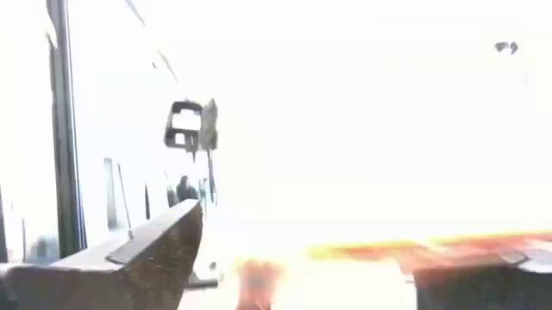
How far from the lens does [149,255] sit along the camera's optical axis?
0.222ft

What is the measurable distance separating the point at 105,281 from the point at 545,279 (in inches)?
3.34

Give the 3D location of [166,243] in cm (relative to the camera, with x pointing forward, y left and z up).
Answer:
(7.6, 2.9, -2.4)

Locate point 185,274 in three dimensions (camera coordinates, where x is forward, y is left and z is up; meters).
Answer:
(0.089, 0.028, -0.037)

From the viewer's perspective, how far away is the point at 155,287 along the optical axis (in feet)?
0.234

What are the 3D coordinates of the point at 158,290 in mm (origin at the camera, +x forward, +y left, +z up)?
(72, 30, -35)

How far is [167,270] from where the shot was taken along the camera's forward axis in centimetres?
7.7

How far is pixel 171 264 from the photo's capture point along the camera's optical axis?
0.261 feet

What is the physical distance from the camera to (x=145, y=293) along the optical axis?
0.218 ft

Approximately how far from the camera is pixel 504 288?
0.062 metres

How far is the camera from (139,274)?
6.3 cm

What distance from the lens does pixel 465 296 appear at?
73 mm

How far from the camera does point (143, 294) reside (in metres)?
0.066
